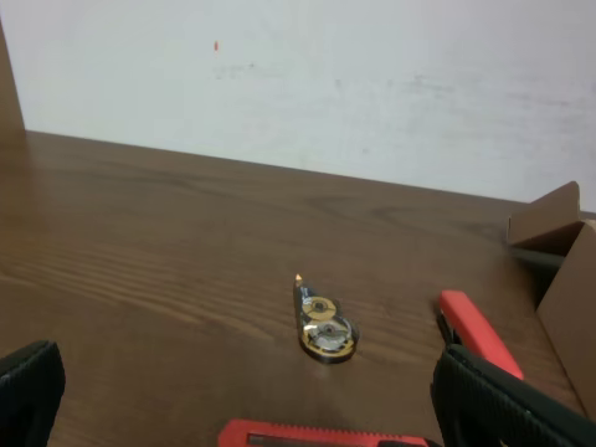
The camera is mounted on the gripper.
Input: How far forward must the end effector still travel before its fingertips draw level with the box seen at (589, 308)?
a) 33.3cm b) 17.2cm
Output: b
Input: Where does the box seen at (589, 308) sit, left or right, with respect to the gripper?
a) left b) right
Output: b
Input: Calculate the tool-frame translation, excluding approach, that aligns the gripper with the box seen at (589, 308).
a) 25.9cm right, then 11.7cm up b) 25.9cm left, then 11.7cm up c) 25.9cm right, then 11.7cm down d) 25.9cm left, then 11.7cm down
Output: c
